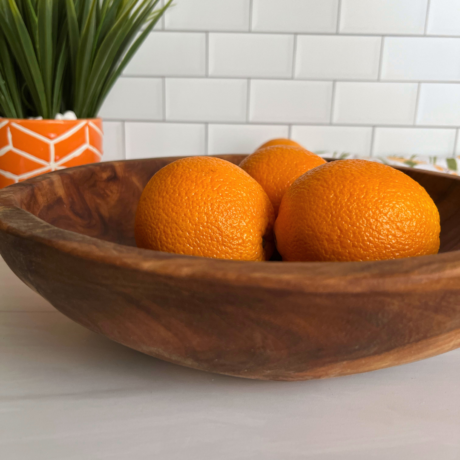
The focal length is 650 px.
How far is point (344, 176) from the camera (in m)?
0.630
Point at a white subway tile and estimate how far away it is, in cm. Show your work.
Pixel: (337, 57)
Endpoints: (296, 57), (379, 57)
Span in pixels = 379 - 296 = 83 px
Physical span: about 15.0 cm
Distance = focal length * physical span / span in pixels = 650 * 15.0 / 83 = 117.5 cm
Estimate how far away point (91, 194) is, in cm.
73.0
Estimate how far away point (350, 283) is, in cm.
54.4
